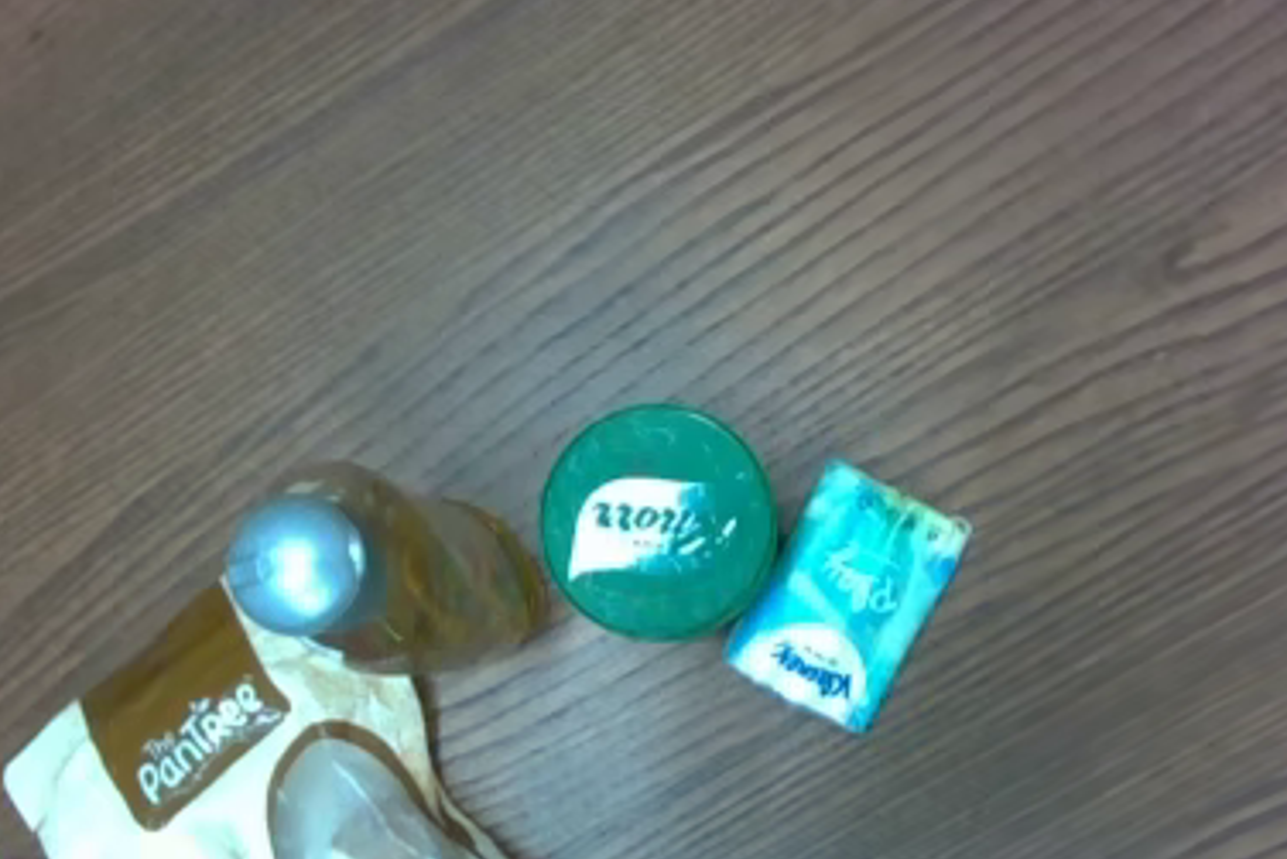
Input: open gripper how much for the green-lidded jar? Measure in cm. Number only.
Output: 6.3
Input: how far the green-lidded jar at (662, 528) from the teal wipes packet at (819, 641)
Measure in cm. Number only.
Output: 8.3
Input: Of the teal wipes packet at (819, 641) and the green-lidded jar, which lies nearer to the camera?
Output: green-lidded jar
